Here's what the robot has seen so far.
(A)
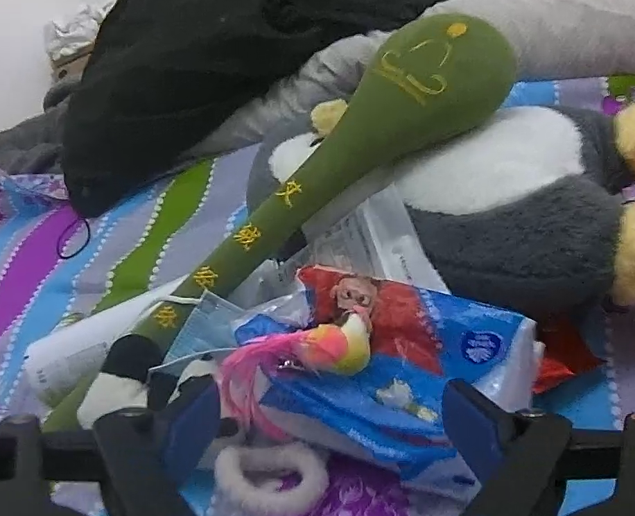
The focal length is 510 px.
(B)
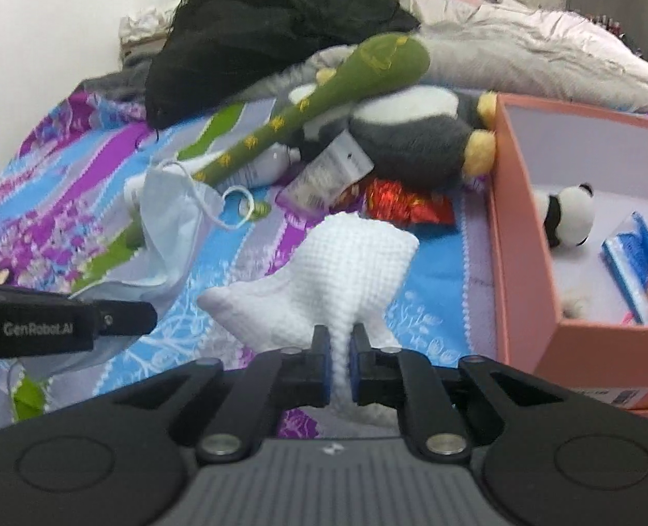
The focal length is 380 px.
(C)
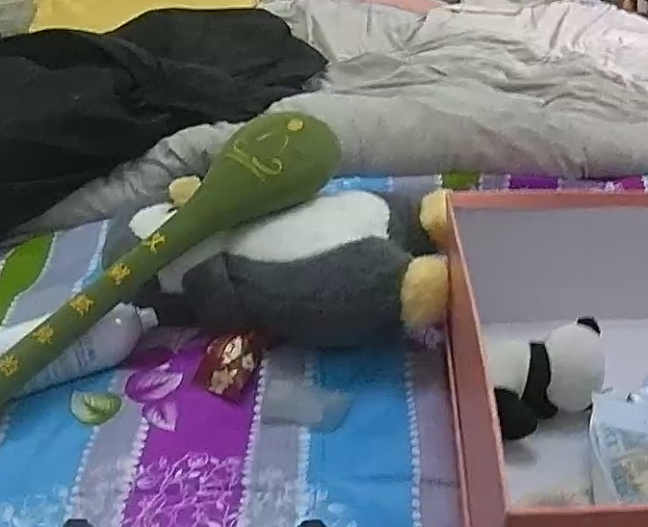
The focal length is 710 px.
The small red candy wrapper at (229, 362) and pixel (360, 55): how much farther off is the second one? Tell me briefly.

About 22.6 in.

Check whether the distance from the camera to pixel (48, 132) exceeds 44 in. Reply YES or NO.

NO

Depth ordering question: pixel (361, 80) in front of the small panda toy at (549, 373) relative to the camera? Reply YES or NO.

NO

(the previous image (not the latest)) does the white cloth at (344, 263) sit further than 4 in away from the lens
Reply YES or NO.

YES

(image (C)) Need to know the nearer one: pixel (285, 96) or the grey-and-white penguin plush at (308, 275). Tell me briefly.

That's the grey-and-white penguin plush at (308, 275).

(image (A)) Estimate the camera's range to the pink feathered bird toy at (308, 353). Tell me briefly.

Roughly 9.5 in.

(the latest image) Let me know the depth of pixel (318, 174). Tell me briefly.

Approximately 22.9 in.

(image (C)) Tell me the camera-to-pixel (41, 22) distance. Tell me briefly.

Its depth is about 70.4 in.

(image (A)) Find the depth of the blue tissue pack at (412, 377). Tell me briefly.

I'd estimate 9.8 in.

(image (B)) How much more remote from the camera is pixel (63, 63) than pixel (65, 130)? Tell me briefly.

My estimate is 18.1 in.

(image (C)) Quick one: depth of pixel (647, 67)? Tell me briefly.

Around 45.3 in.

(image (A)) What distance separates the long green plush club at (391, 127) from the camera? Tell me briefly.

12.2 in, roughly.

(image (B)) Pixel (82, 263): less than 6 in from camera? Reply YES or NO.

NO

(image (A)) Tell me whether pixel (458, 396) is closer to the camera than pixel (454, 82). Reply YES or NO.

YES

